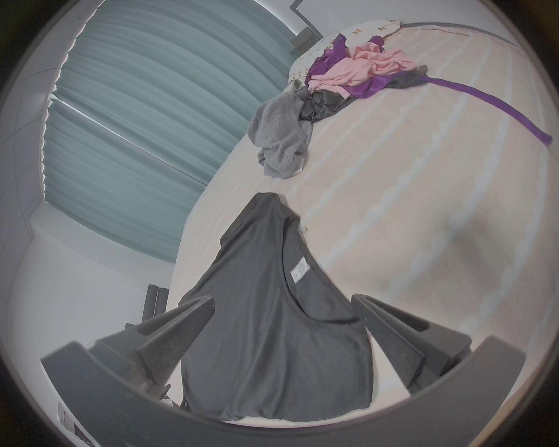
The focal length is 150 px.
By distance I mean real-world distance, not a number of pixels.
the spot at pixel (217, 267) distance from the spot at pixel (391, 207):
15.6 inches
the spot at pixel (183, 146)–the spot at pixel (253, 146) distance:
40.6 inches
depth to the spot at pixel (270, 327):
7.5 inches
